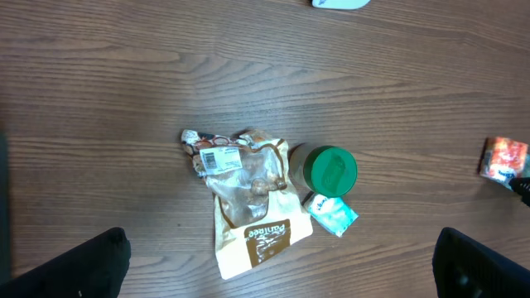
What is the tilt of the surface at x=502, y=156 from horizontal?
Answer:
Approx. 11 degrees
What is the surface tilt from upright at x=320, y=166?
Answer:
Approx. 88 degrees
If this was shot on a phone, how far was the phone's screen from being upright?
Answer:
Approx. 75 degrees
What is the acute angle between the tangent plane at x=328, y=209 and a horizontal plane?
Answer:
Approx. 5 degrees
